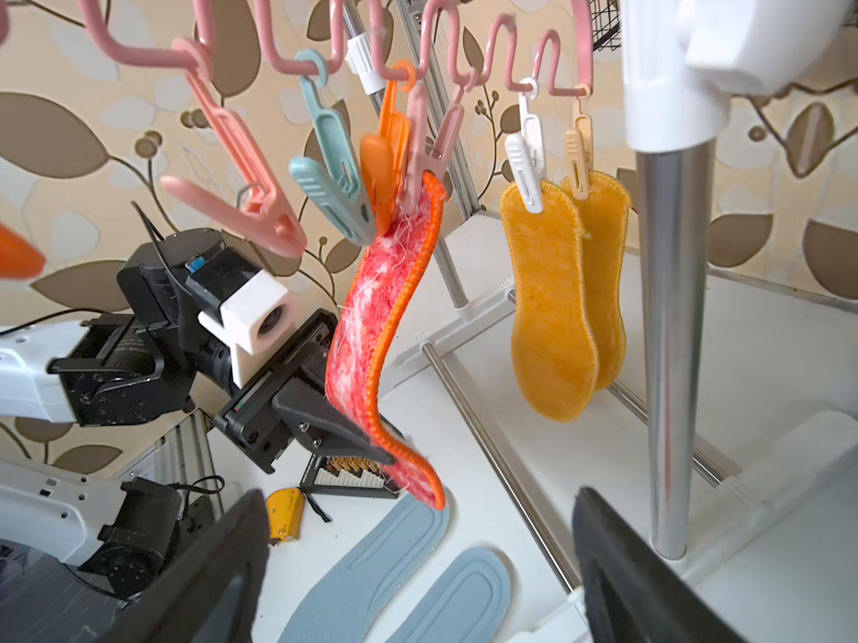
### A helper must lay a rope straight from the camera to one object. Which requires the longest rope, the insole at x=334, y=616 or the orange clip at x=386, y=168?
the insole

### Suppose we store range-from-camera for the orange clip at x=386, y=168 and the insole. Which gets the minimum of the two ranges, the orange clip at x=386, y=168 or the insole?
the orange clip

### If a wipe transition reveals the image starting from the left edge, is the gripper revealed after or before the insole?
after

